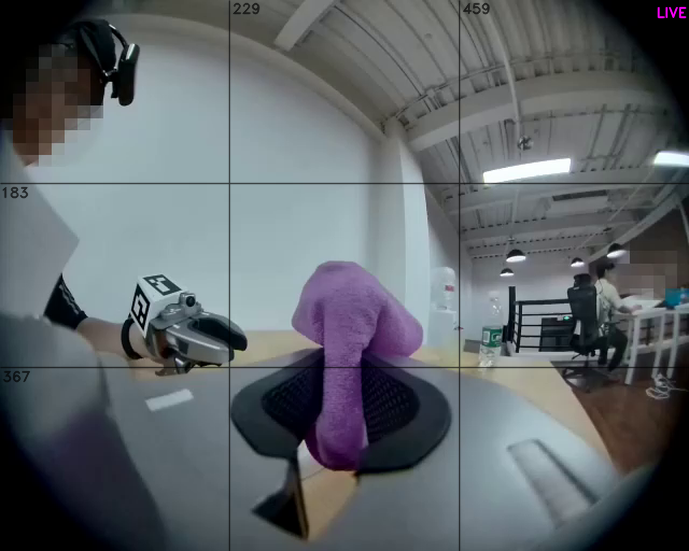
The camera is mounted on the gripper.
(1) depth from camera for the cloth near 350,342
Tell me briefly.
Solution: Looks like 9 centimeters.
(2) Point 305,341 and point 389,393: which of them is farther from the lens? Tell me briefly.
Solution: That's point 305,341.
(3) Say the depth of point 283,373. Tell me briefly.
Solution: Looks like 7 centimeters.
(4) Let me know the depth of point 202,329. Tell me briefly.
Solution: Looks like 20 centimeters.
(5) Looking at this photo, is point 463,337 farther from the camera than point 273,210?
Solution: no
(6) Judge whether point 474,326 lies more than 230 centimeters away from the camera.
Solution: yes
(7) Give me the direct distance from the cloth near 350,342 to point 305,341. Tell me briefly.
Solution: Around 59 centimeters, point to point.
